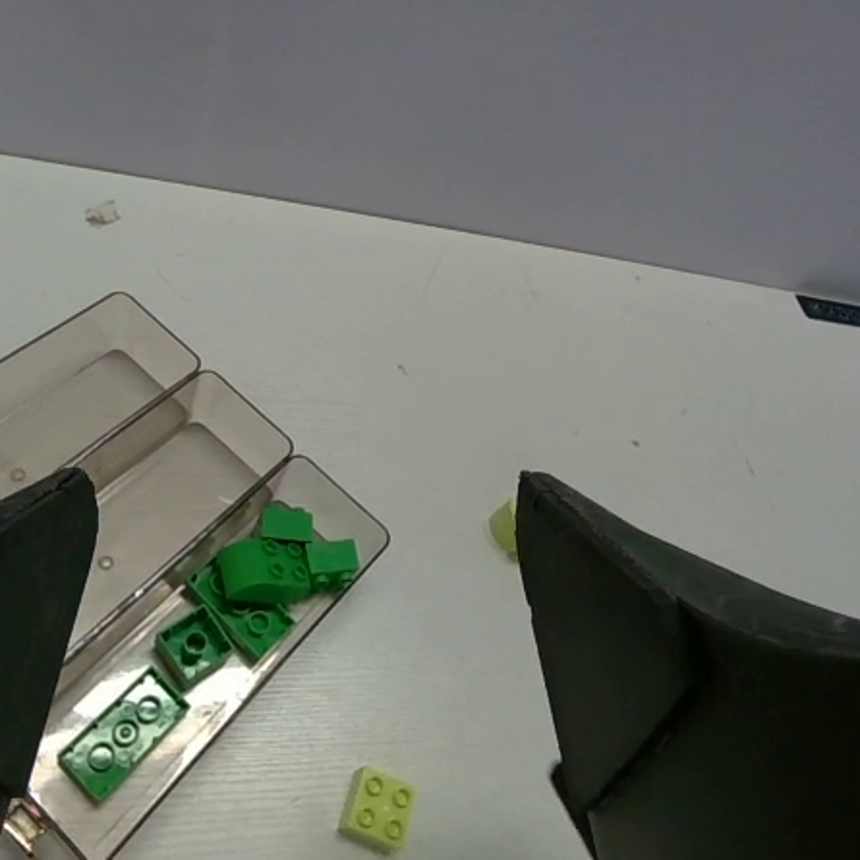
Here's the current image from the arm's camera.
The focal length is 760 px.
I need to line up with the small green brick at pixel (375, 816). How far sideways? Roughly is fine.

Right 3 cm

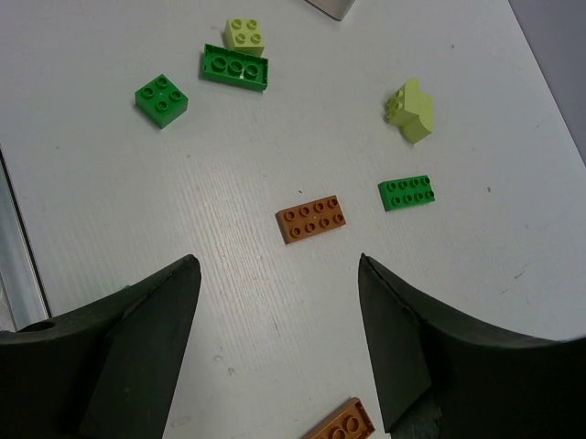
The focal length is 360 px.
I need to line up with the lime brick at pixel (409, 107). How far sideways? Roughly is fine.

Right 13 cm

